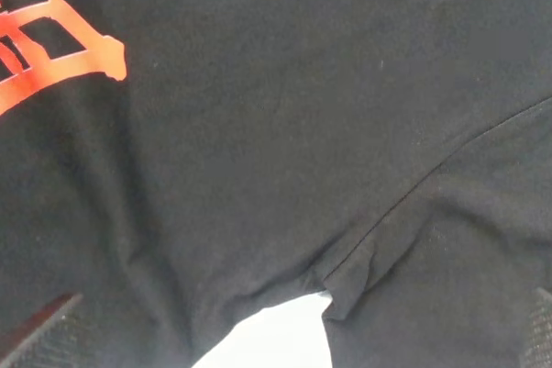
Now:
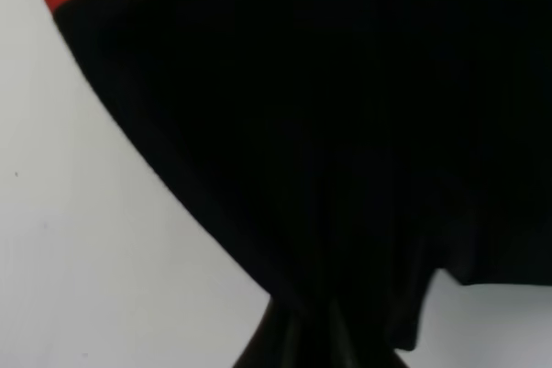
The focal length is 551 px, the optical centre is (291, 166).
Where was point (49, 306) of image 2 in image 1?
out of view
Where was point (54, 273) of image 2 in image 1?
out of view
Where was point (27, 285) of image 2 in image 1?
out of view
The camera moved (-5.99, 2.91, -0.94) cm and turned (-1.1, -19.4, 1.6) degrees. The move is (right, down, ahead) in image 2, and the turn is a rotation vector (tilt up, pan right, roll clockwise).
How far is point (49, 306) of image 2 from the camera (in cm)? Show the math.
In image 1: out of view, so can't triangulate
Estimated depth: about 27.8 cm
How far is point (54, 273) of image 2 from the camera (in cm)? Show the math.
In image 1: out of view, so can't triangulate
Estimated depth: about 27.1 cm
